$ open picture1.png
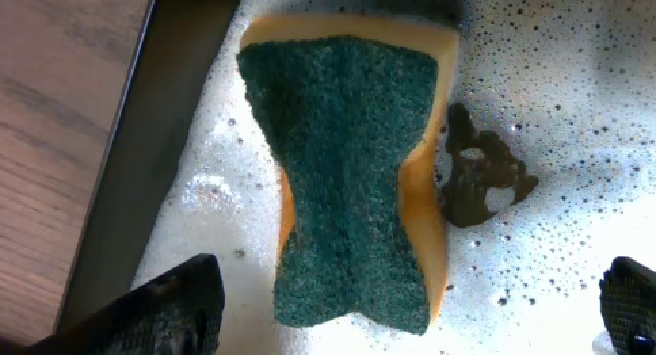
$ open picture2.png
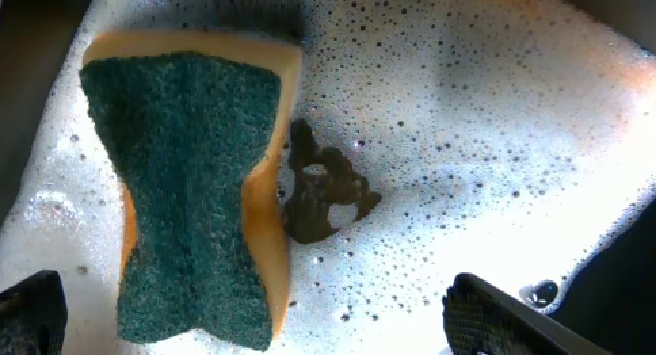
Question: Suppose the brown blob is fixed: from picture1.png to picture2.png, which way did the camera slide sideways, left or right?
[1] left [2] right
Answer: 2

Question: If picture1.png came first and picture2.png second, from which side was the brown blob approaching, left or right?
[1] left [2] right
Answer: 2

